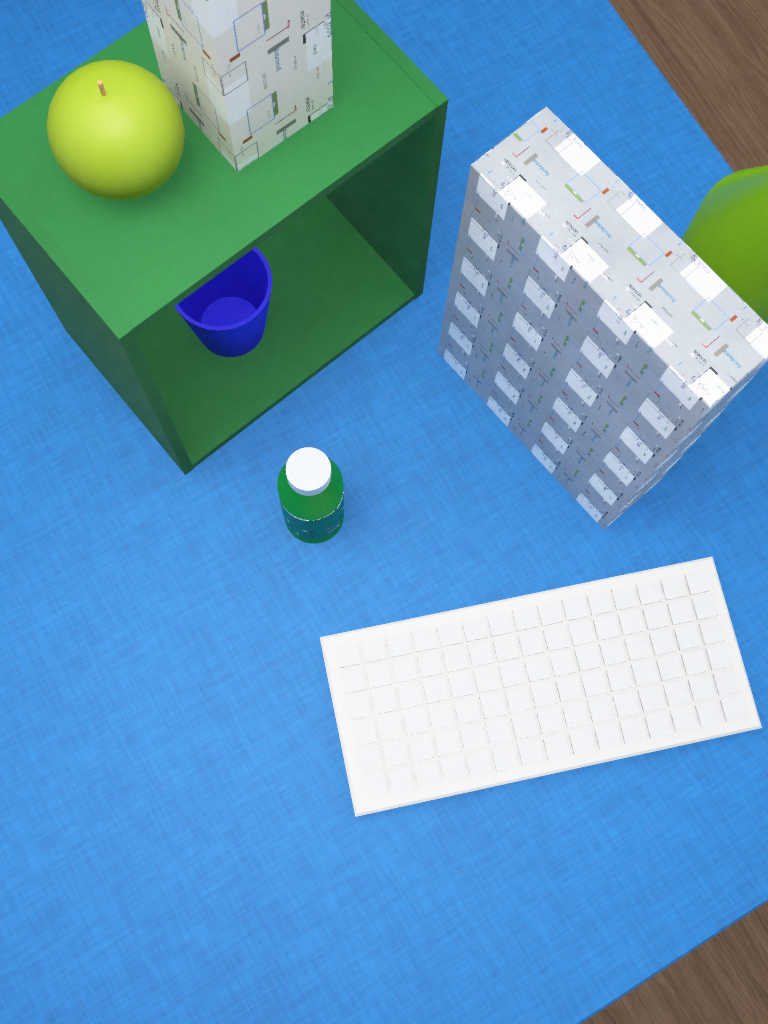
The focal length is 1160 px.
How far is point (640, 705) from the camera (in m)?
0.84
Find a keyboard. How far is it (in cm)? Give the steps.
Pixel: (536, 685)
Opposite edges: (338, 727), (736, 639)
Size in pixels = √((736 - 338)² + (727 - 639)²) = 408 px
Real size ≈ 30.0 cm
Distance = focal length × real size / size in pixels = 1160 × 30.0 / 408 = 85.3 cm
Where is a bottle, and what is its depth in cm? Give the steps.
Pixel: (311, 496)
Opposite edges: (280, 501), (343, 489)
Size in pixels = √((343 - 280)² + (501 - 489)²) = 64 px
Real size ≈ 4.5 cm
Distance = focal length × real size / size in pixels = 1160 × 4.5 / 64 = 81.6 cm
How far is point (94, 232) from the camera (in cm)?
65.7
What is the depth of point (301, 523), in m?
0.83
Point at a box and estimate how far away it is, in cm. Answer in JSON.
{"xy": [589, 319], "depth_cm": 67.0}
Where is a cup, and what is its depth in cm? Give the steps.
Pixel: (231, 306)
Opposite edges: (199, 337), (271, 285)
Size in pixels = √((271 - 199)² + (337 - 285)²) = 89 px
Real size ≈ 6.5 cm
Distance = focal length × real size / size in pixels = 1160 × 6.5 / 89 = 84.7 cm
